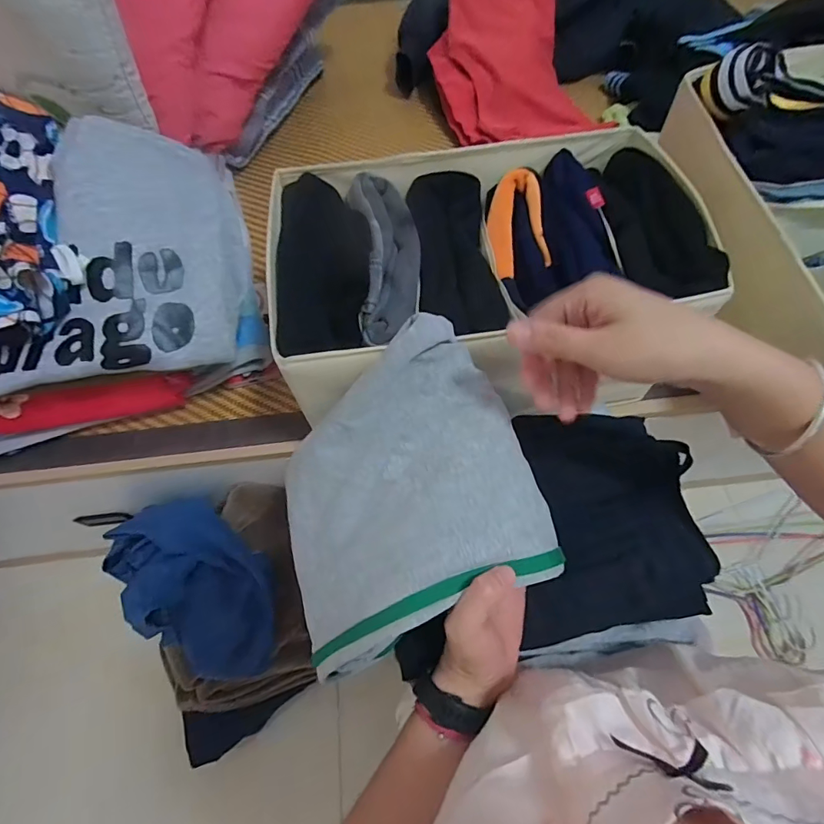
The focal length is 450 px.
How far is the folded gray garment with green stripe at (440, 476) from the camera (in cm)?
34.8
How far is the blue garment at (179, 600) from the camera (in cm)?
57.2
